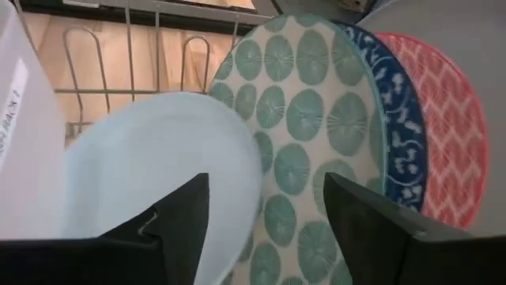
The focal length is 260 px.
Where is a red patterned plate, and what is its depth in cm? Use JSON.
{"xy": [447, 95], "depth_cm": 16.6}
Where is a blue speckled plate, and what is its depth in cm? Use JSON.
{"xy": [406, 181], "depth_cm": 12.7}
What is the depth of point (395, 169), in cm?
13.2
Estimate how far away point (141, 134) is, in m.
0.223
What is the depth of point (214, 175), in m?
0.205
